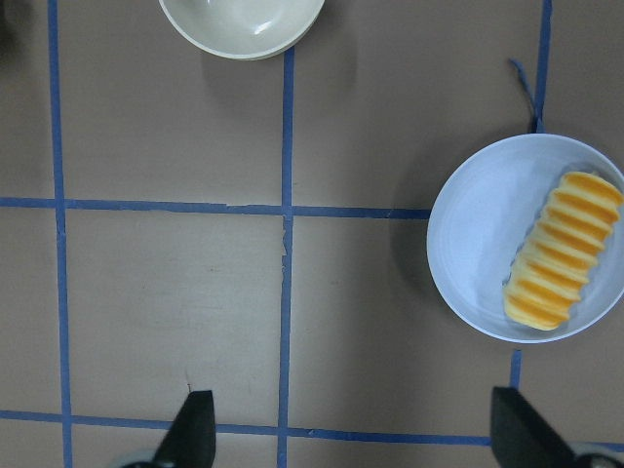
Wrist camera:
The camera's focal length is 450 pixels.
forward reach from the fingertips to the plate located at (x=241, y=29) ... 30.1 cm
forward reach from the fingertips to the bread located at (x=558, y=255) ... 25.4 cm
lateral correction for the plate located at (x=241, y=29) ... left
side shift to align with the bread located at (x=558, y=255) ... 20.7 cm to the right
